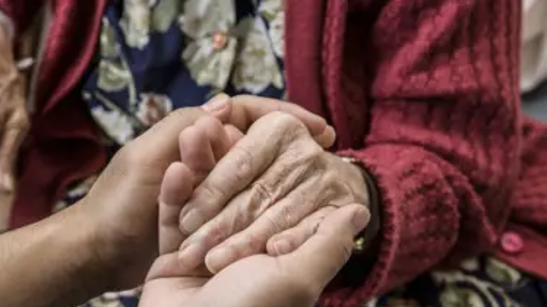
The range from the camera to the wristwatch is 83cm.
